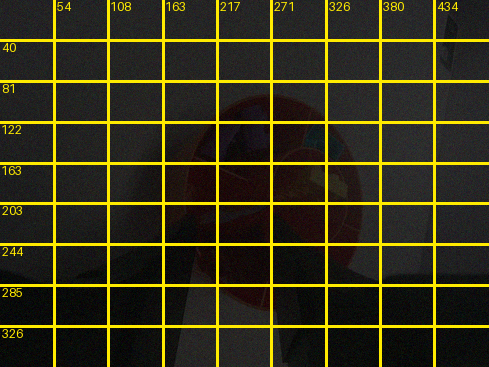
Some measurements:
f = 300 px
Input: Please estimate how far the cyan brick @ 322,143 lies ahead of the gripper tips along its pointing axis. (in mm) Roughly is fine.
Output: 94mm
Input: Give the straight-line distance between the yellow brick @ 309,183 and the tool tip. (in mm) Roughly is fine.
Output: 63mm
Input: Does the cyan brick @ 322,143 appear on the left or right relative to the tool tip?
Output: right
